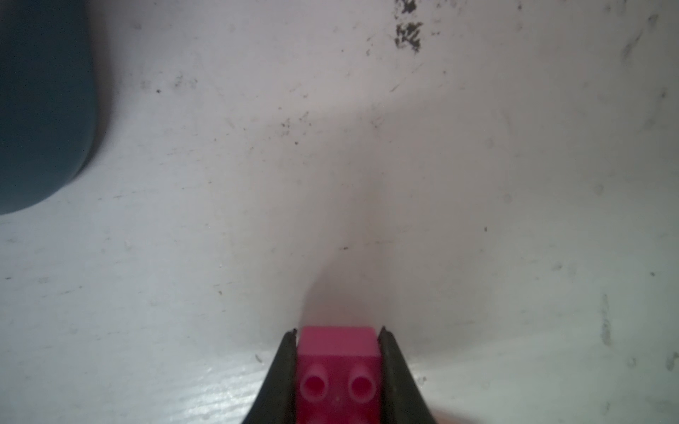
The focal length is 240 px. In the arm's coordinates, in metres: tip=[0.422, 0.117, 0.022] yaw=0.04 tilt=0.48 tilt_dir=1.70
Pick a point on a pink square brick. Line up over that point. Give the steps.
Pink square brick: pixel (338, 378)
Where the gripper would land: (336, 344)
Offset right in the image ≈ 0.001 m
Offset up in the image ≈ -0.003 m
Image right, in the arm's axes = (cos(yaw), sin(yaw)) = (cos(0.04), sin(0.04)) = (0.999, 0.040)
Image up, in the arm's axes = (-sin(yaw), cos(yaw)) = (-0.040, 0.999)
Move = offset right · image right + offset up · image up = 0.001 · (0.999, 0.040) + (-0.003) · (-0.040, 0.999) = (0.001, -0.003) m
New position = tip + move = (0.422, 0.117) + (0.001, -0.003) = (0.423, 0.114) m
Length of the move = √(0.001² + (-0.003)²) = 0.003 m
Lined up before the move (within 0.02 m)? 0.003 < 0.02, so yes
